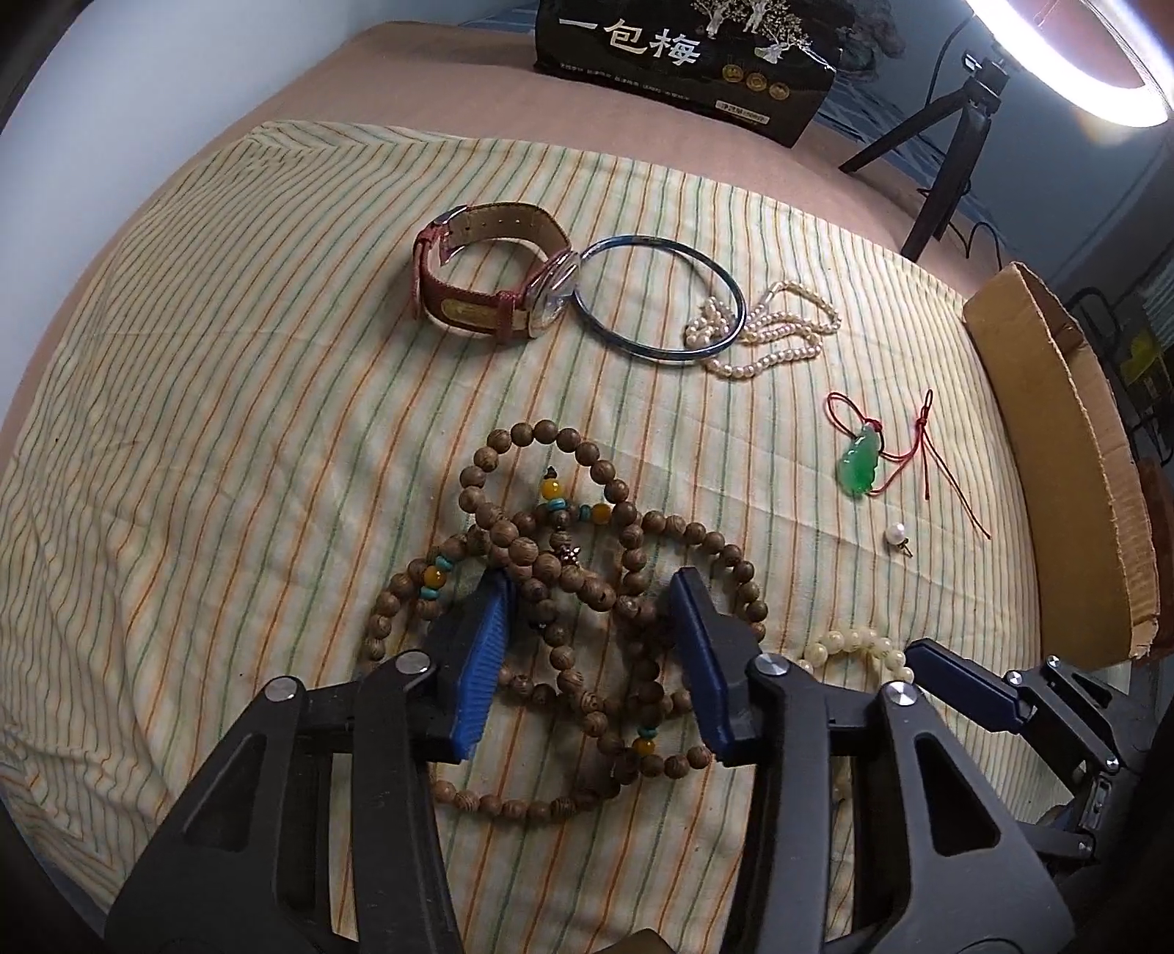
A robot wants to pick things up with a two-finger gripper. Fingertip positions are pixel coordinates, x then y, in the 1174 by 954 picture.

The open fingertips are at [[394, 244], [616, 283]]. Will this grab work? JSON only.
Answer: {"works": true}

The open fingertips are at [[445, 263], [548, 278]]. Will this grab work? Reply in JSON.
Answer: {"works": false, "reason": "too_narrow"}

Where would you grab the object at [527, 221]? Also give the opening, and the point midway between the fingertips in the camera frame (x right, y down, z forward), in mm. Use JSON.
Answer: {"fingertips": [[388, 275], [605, 276]], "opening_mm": 80, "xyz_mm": [-33, -69, 150]}

